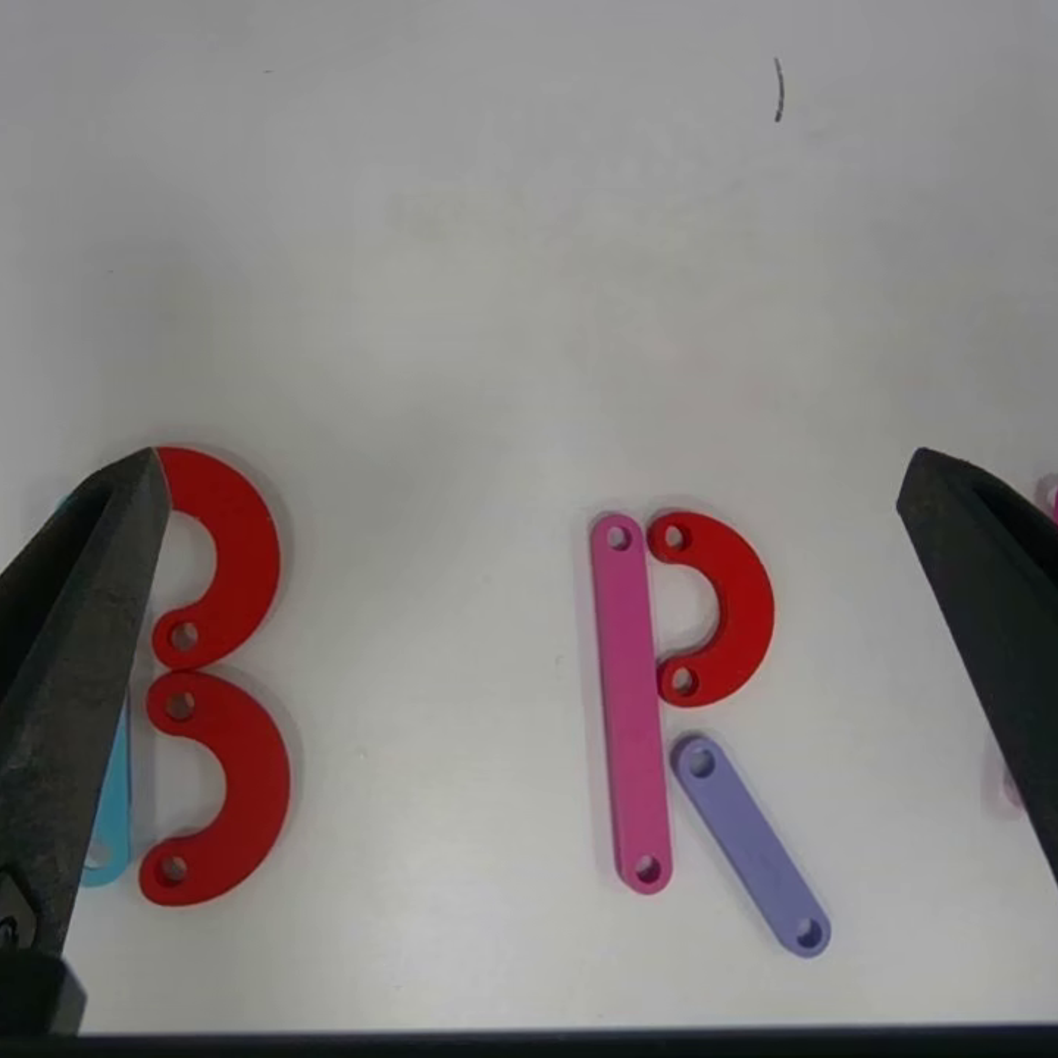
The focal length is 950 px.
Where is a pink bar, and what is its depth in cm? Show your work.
Position in the image: (617, 548)
Endpoints: (615, 513), (645, 893)
Size in the image = √((645 - 615)² + (893 - 513)²) = 381 px
True size ≈ 13.2 cm
Distance = focal length × true size / size in the image = 950 × 13.2 / 381 = 32.9 cm
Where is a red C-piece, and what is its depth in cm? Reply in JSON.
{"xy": [695, 541], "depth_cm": 34.2}
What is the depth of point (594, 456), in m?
0.34
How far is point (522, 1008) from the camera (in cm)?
31.5
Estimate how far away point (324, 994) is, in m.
0.30
